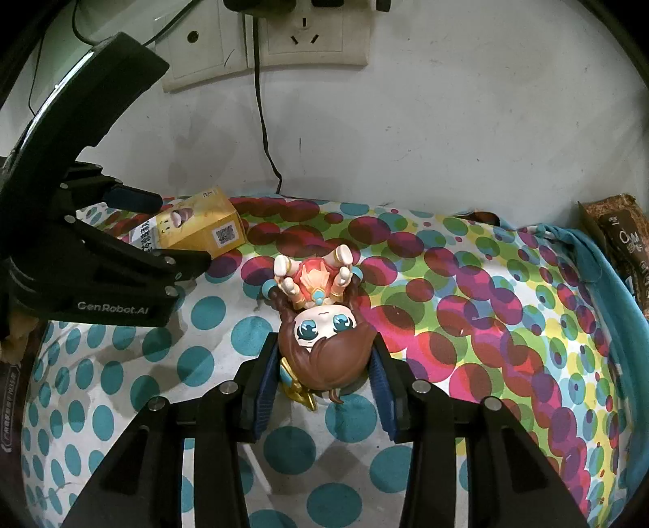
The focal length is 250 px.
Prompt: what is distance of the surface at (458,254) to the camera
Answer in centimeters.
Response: 19.7

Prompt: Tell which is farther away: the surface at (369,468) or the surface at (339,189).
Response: surface at (339,189)

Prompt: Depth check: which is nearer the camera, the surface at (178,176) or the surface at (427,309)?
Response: surface at (427,309)

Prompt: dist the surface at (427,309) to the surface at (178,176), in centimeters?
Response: 33.8

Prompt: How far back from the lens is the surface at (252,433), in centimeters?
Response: 6.3

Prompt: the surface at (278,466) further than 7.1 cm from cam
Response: Yep

